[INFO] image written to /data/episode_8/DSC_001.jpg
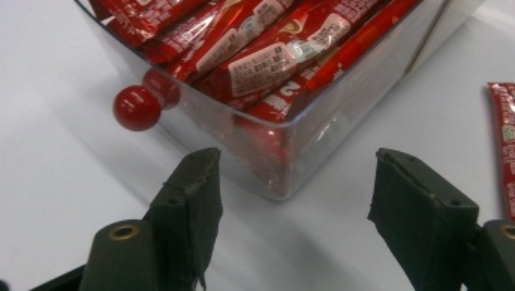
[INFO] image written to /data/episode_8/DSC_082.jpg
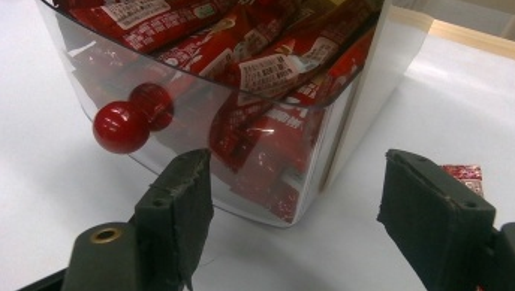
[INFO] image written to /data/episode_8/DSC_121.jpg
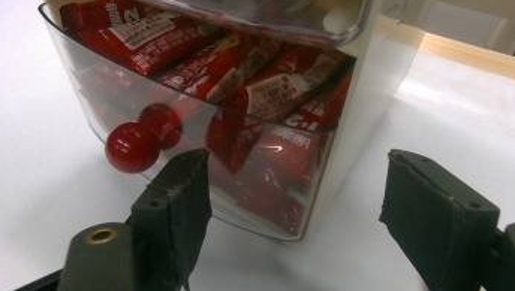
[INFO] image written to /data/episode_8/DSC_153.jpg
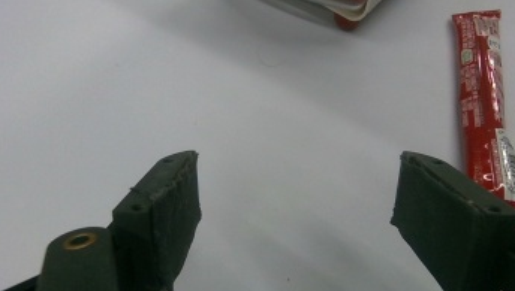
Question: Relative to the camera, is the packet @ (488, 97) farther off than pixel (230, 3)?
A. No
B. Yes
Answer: A

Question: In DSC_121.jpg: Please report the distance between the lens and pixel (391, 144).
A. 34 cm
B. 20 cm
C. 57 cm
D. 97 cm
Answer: B

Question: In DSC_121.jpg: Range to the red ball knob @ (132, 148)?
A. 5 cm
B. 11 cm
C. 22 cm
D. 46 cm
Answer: B

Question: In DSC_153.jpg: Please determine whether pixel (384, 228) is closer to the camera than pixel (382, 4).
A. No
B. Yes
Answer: B

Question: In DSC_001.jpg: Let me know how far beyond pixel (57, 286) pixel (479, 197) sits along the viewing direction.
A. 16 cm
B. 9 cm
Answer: B

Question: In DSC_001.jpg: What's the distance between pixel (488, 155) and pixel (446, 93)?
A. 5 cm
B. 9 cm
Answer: A

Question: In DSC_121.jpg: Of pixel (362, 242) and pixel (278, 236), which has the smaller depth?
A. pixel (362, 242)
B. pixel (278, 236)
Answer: B

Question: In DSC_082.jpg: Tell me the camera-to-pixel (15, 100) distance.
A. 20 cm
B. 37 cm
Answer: A

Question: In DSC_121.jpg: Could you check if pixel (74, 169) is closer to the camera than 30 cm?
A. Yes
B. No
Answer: A

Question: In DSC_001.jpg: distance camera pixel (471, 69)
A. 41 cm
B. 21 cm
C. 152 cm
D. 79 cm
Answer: B

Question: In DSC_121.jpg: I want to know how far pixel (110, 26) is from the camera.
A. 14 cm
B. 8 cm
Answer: A

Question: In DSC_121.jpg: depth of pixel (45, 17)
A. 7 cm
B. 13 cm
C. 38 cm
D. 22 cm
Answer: B

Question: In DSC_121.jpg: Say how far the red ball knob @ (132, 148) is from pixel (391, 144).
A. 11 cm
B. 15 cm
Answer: B

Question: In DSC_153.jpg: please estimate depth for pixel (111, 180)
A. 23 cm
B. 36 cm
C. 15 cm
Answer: C

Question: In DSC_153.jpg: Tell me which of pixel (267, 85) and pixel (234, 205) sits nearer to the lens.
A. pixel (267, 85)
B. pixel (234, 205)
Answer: B

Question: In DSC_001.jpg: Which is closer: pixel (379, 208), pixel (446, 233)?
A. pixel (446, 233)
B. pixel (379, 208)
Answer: A

